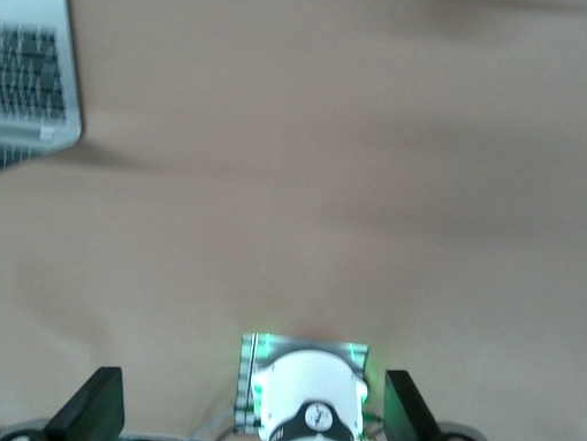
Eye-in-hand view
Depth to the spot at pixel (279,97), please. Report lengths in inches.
~20.0 inches
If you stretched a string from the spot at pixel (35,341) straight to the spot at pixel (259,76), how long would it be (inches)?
~21.4 inches
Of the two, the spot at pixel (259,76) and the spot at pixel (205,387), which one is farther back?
The spot at pixel (205,387)
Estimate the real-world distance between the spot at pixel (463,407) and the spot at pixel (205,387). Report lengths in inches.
~17.2 inches
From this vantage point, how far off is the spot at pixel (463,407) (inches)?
~29.9 inches
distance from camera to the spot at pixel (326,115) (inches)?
~20.4 inches
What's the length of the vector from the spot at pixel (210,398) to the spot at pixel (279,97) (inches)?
~20.5 inches
